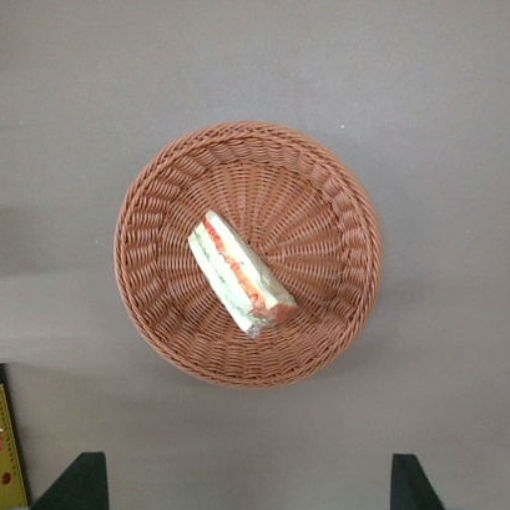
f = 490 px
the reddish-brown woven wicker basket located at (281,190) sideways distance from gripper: 0.6 cm to the right
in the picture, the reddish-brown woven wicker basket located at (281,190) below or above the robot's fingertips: above
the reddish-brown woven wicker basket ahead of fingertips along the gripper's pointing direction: 41.3 cm
